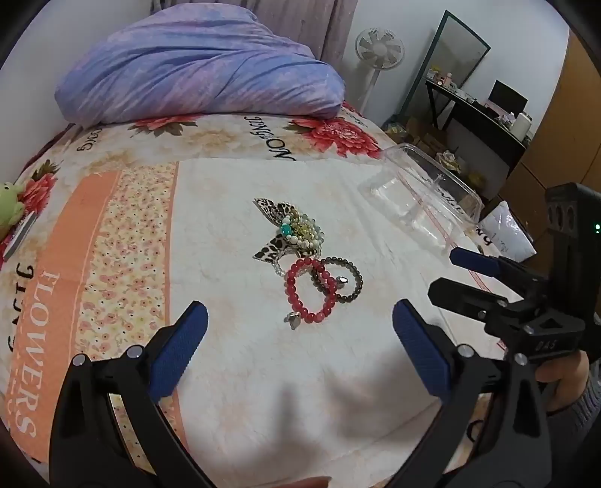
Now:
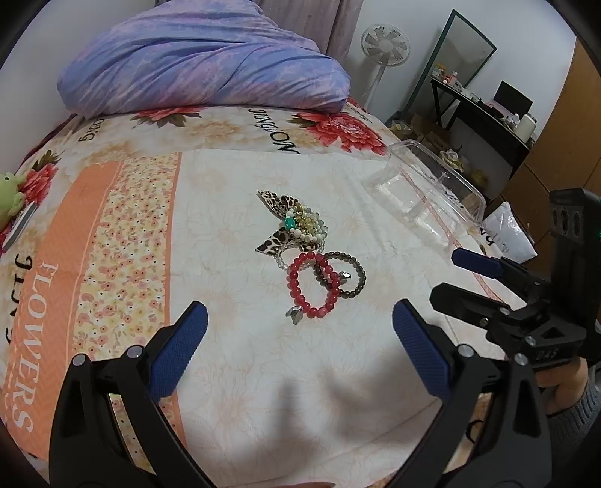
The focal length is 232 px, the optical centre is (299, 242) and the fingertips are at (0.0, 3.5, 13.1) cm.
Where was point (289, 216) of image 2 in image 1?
[286, 223]
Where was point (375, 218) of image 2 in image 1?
[372, 223]
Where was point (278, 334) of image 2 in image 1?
[277, 340]
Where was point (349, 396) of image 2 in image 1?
[350, 399]
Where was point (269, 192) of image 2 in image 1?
[266, 200]
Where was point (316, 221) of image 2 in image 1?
[312, 227]
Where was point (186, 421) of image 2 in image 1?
[188, 426]
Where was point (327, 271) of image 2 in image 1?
[324, 276]
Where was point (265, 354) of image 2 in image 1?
[264, 360]
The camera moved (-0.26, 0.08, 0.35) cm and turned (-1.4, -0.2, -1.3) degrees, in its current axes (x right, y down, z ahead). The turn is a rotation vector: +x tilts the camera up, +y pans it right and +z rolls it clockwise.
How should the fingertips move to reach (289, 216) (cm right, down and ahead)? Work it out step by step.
Same point in image 1: (286, 223)
Lens distortion: small
Corrected for the turn = (286, 223) rotated by (1.4, 0.2, 1.3) degrees = (287, 217)
Parallax in x = 287 - 289 = -2 px, too small to triangulate
Depth ≈ 29.1 cm
Right of the camera = (x - centre x) * depth / focal length = (289 - 299) * 29.1 / 232 = -1.3 cm
Down from the camera = (y - centre y) * depth / focal length = (216 - 242) * 29.1 / 232 = -3.3 cm
From the fingertips = (right, down, depth) - fingertips = (-1.3, -3.3, 29.1) - (0.0, 3.5, 13.1) = (-1.3, -6.8, 16.0) cm
If I closed now, would that point be between the fingertips? no
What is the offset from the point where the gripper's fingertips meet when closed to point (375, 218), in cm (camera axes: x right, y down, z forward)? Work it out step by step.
Same point in image 1: (372, 223)
Lens distortion: small
Corrected for the turn = (372, 223) rotated by (1.4, 0.2, 1.3) degrees = (374, 219)
Parallax in x = 374 - 375 = -1 px, too small to triangulate
Depth ≈ 34.9 cm
Right of the camera ≈ 12.0 cm
Down from the camera ≈ -3.8 cm
From the fingertips = (right, down, depth) - fingertips = (12.0, -3.8, 34.9) - (0.0, 3.5, 13.1) = (12.0, -7.3, 21.8) cm
If I closed now, would that point be between the fingertips? no
